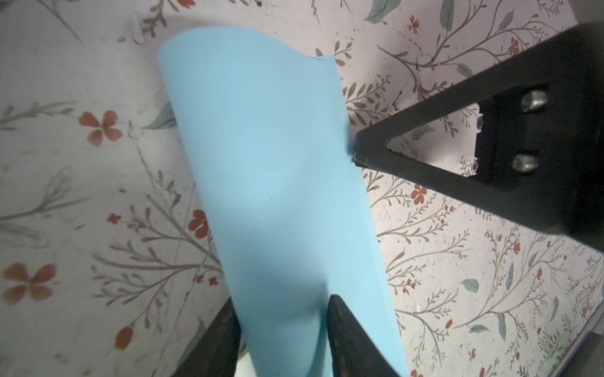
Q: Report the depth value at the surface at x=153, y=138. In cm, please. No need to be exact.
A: 8 cm
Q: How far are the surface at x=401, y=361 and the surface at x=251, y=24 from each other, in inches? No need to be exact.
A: 8 in
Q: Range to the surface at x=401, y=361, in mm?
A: 141 mm
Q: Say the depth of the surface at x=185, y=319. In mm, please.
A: 91 mm
